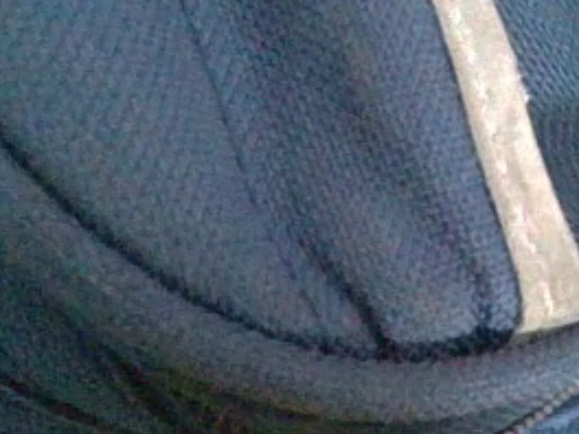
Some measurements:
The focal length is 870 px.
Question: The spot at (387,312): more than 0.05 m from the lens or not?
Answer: yes

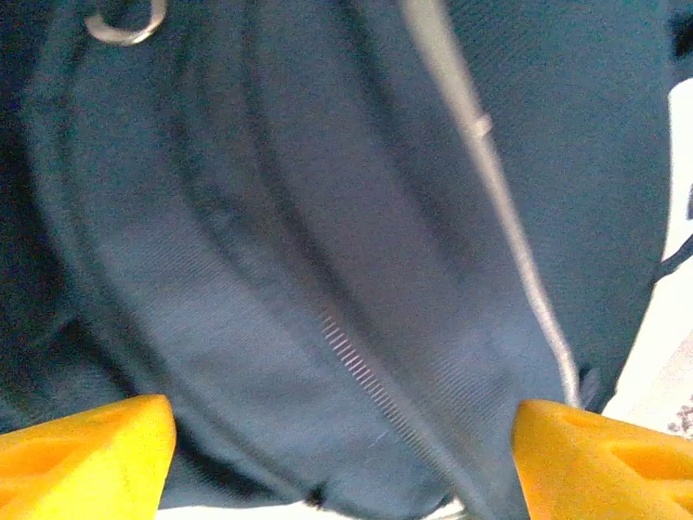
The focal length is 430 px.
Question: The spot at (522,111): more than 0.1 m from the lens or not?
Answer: yes

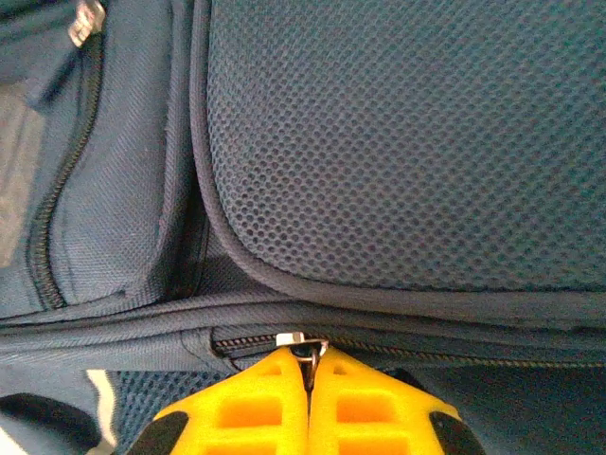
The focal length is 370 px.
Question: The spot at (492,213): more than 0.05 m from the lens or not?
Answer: yes

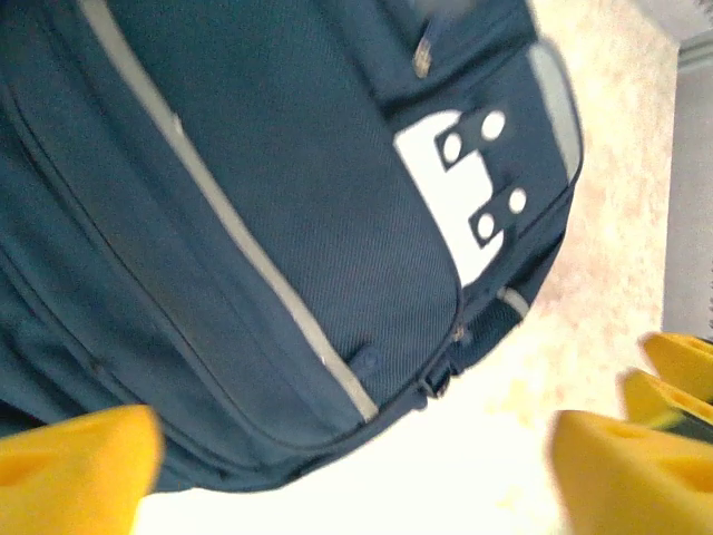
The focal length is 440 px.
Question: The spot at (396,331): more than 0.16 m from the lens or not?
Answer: yes

